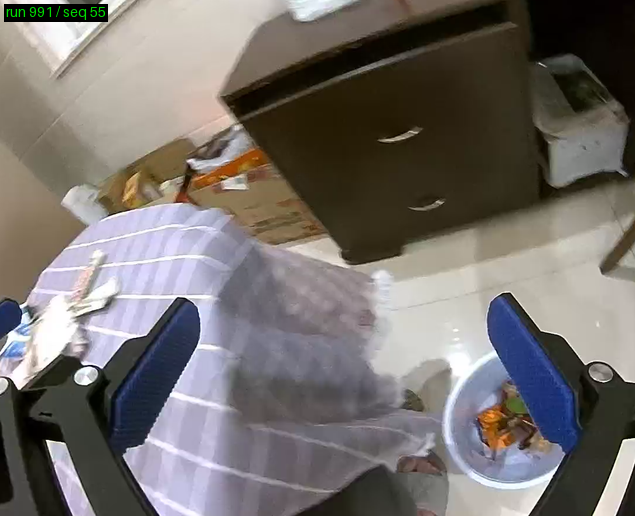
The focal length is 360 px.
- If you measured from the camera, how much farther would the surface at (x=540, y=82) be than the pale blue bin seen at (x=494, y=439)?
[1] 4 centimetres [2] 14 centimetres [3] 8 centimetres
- [2] 14 centimetres
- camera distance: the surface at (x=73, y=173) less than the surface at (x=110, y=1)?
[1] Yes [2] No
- [2] No
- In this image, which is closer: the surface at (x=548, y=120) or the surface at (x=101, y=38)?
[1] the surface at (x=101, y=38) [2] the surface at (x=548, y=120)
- [2] the surface at (x=548, y=120)
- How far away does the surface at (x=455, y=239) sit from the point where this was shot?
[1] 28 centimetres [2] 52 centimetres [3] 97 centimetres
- [3] 97 centimetres
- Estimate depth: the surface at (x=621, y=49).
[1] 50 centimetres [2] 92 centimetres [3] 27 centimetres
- [1] 50 centimetres
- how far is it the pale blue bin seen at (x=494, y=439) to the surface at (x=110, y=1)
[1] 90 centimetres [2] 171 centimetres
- [2] 171 centimetres
